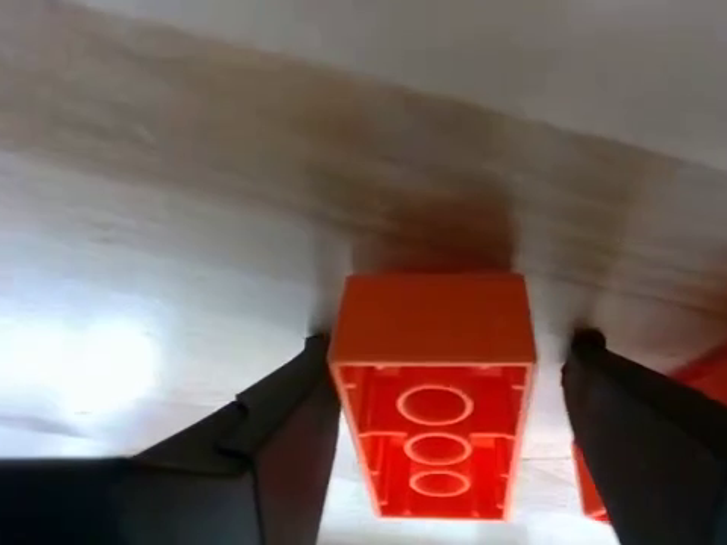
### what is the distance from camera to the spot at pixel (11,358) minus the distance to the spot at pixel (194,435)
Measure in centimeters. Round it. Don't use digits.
Six centimetres.

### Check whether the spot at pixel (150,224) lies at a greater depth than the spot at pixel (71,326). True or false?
False.

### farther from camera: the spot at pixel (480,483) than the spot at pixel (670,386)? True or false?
True.

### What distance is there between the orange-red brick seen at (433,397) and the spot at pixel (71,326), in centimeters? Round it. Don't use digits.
Eight centimetres.

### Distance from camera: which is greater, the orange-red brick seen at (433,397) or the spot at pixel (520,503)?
The spot at pixel (520,503).

